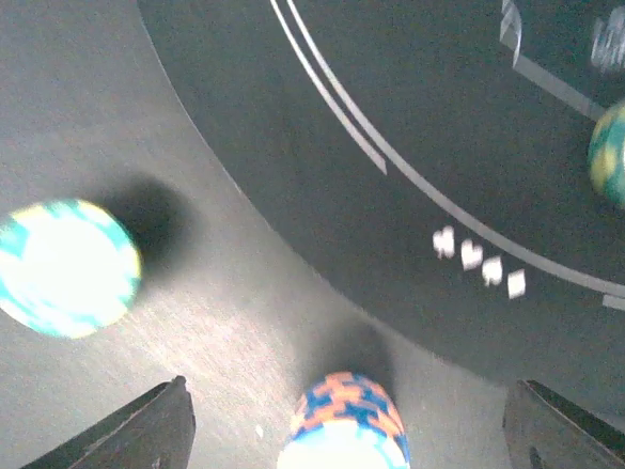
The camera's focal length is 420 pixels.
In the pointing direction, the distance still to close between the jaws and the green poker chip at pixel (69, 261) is 4.2 centimetres.
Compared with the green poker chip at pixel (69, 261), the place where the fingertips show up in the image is lower.
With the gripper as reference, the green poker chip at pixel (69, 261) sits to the left.
